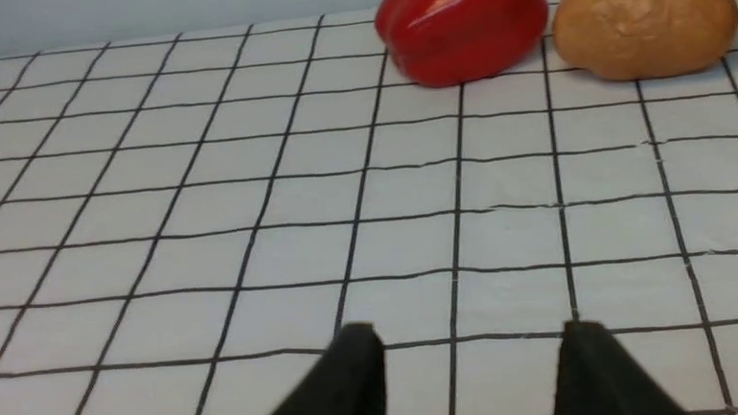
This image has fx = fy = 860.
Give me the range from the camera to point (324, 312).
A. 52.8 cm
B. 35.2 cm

B.

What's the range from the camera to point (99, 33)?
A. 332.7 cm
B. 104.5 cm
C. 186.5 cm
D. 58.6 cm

D.

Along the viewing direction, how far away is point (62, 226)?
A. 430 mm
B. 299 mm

A.

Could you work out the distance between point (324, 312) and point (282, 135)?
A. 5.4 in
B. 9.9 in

A.

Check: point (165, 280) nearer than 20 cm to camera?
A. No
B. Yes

A.

